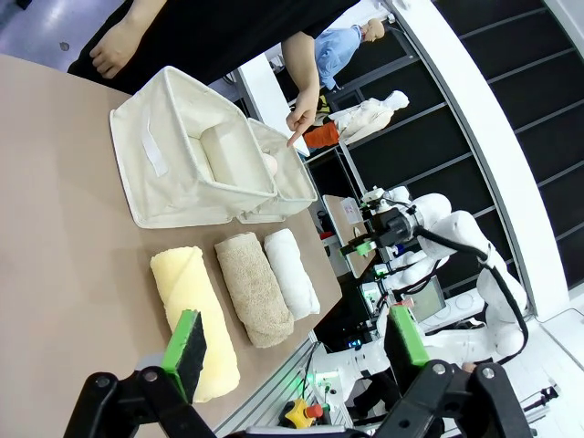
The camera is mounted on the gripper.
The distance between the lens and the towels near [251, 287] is 56.5 cm.
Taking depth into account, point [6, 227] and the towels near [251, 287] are 40.0 cm apart.
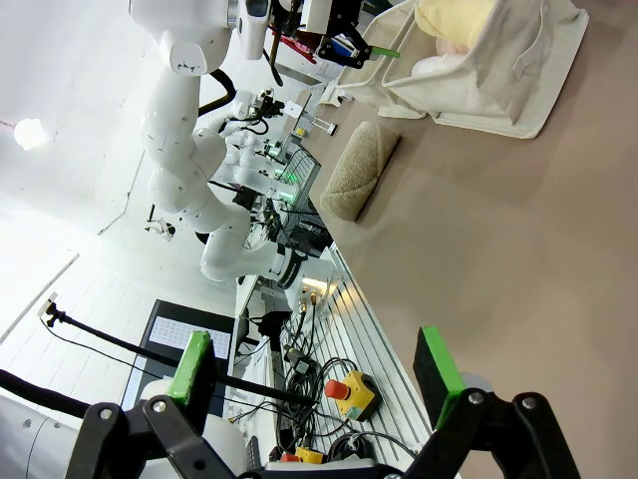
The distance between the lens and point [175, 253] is 455.0 cm.
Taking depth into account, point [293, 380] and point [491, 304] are 80.1 cm apart.
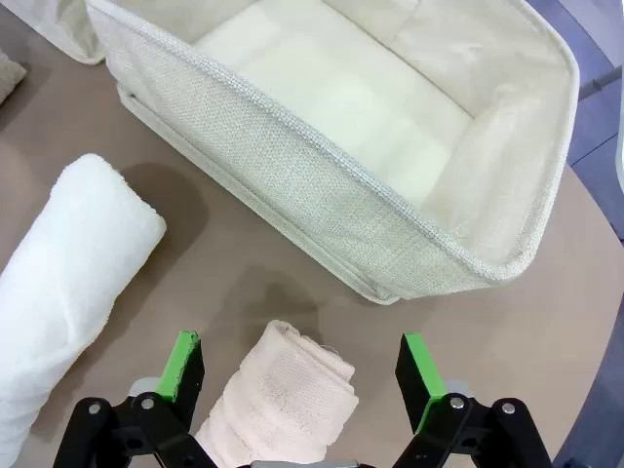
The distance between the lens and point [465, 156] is 26.0 cm.
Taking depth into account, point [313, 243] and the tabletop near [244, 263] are 5.0 cm apart.
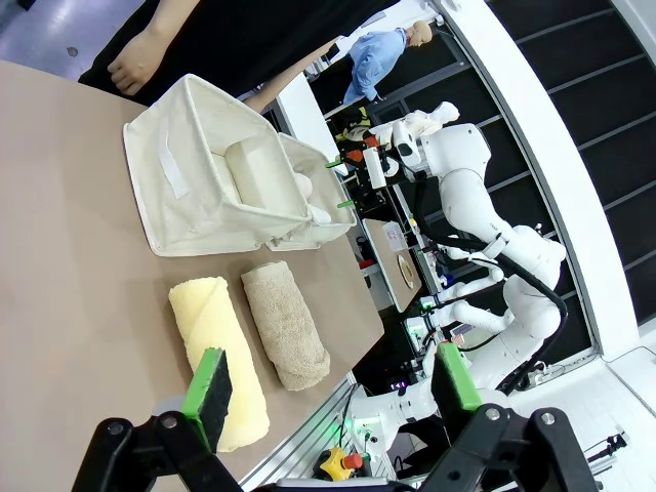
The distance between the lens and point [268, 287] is 57.4 cm.
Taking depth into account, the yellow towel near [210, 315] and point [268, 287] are 16.1 cm apart.
